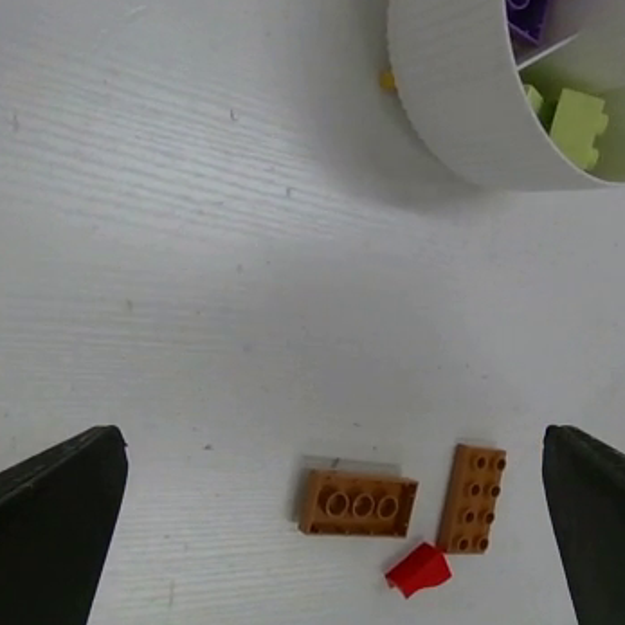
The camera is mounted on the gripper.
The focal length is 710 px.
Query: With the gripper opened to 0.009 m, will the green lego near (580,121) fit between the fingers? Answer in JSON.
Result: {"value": false}
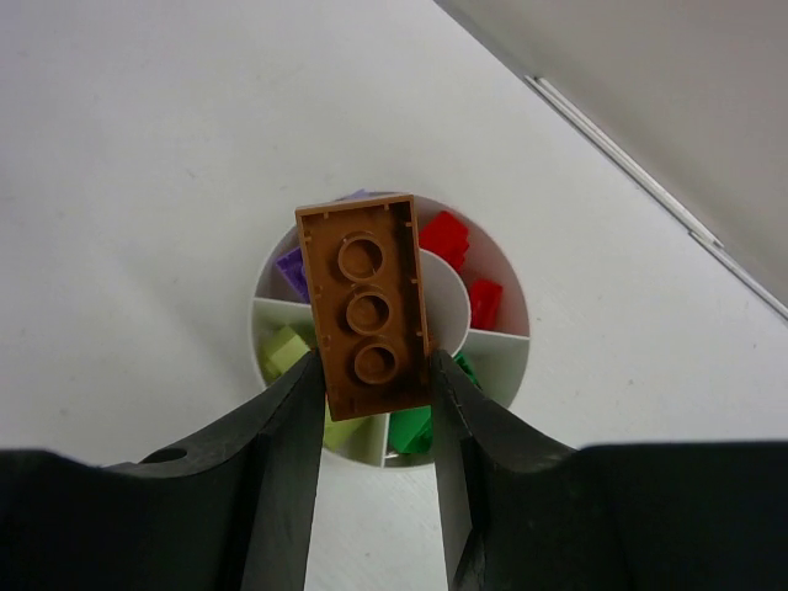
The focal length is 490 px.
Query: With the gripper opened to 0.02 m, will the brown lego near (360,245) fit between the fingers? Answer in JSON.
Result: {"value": false}
